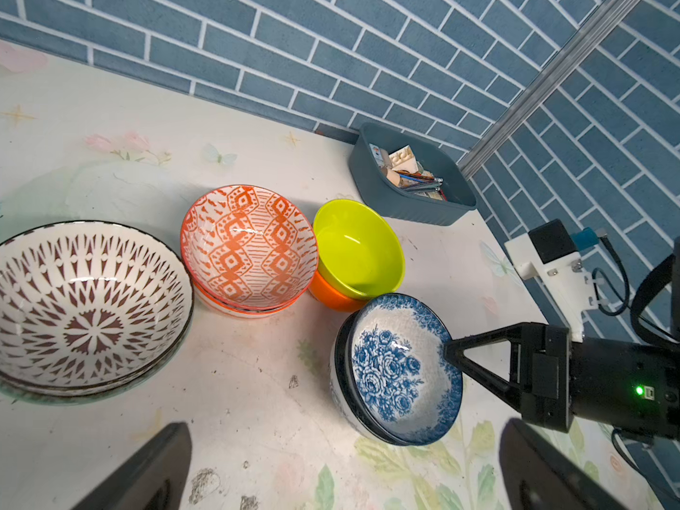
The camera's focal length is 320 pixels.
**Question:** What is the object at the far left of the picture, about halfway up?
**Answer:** It is a wide bowl with a brown and white radiating pattern on its inside.

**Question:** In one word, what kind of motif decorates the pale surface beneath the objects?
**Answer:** Floral

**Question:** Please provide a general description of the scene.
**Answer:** Several stacks of colourful and patterned bowls are arranged on a pale surface decorated with flowers, and a grey-blue bin holding small items stands behind them. A black robotic gripper reaches in from the right towards a blue and white floral bowl. Blue brick-patterned panels with pale lines form the backdrop.

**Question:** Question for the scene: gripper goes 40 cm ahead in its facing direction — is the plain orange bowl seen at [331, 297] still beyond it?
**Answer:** no

